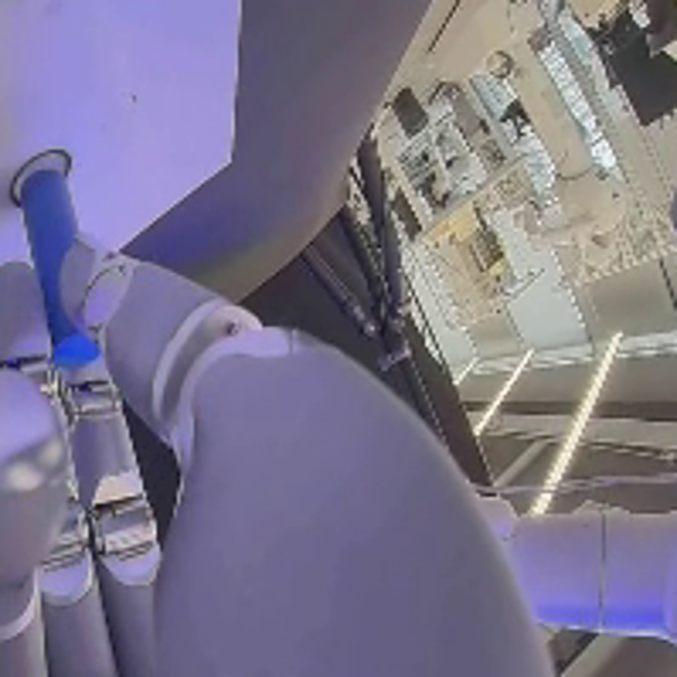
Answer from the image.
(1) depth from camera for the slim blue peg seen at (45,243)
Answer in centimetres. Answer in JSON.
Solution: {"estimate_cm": 11.1}
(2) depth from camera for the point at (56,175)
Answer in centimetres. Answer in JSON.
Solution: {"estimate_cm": 11.9}
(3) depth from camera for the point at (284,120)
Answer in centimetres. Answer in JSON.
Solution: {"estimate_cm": 25.6}
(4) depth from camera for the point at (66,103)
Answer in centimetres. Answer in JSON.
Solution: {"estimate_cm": 11.3}
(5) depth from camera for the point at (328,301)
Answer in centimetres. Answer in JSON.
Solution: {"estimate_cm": 71.8}
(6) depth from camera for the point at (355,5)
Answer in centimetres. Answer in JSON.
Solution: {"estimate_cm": 20.6}
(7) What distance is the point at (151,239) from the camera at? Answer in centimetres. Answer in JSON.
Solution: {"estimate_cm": 24.1}
